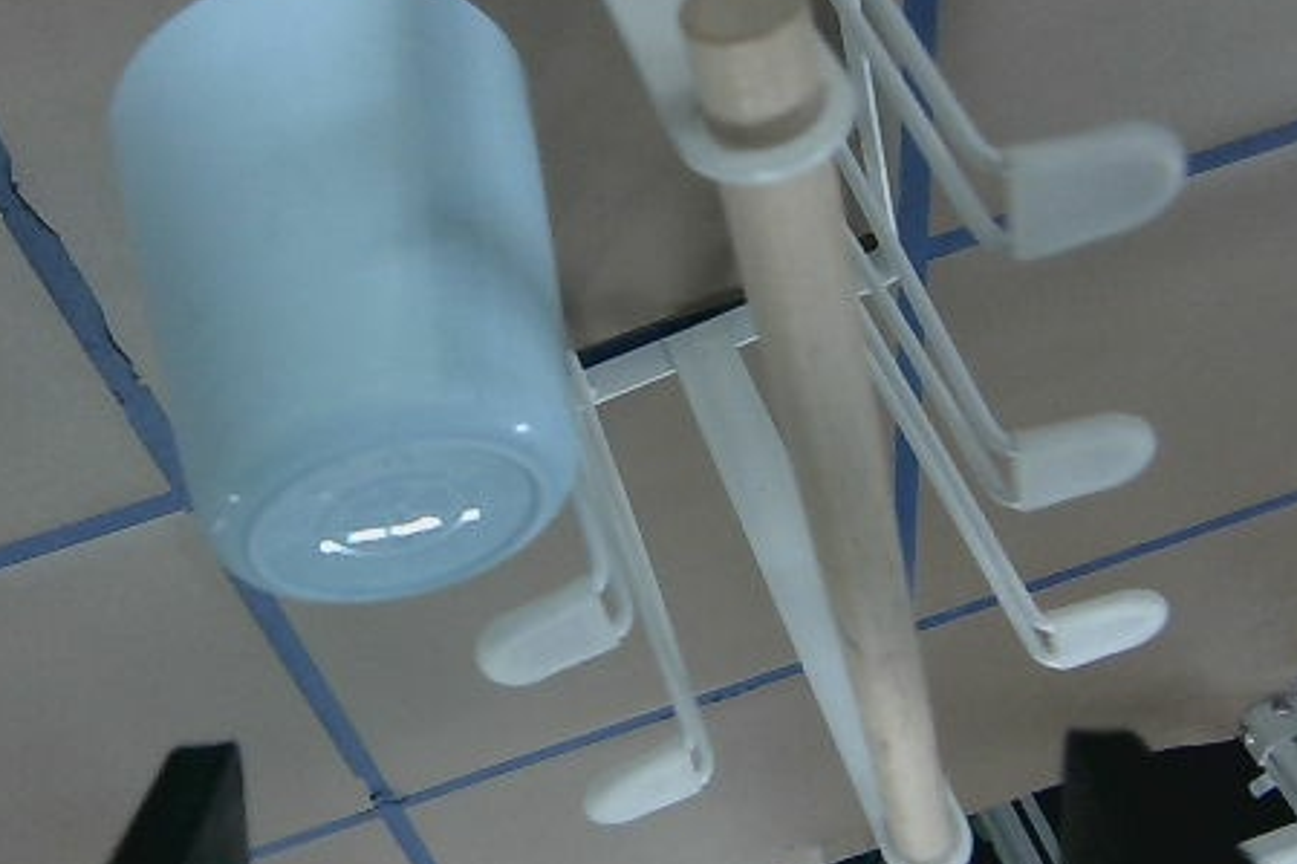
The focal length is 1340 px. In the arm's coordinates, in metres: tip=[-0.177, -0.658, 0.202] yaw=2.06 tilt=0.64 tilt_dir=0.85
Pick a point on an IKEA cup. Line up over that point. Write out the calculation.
IKEA cup: at (324, 131)
Where the gripper would land: (540, 482)
Offset right in the image ≈ -0.021 m
Offset up in the image ≈ 0.042 m
Image right, in the arm's axes = (cos(yaw), sin(yaw)) = (cos(2.06), sin(2.06)) = (-0.470, 0.883)
Image up, in the arm's axes = (-sin(yaw), cos(yaw)) = (-0.883, -0.470)
Move = offset right × image right + offset up × image up = -0.021 × (-0.470, 0.883) + 0.042 × (-0.883, -0.470) = (-0.027, -0.038) m
New position = tip + move = (-0.177, -0.658) + (-0.027, -0.038) = (-0.204, -0.696) m
Distance to move = √((-0.027)² + (-0.038)²) = 0.047 m
Lined up before moving (within 0.02 m)? 0.047 ≥ 0.02, so no
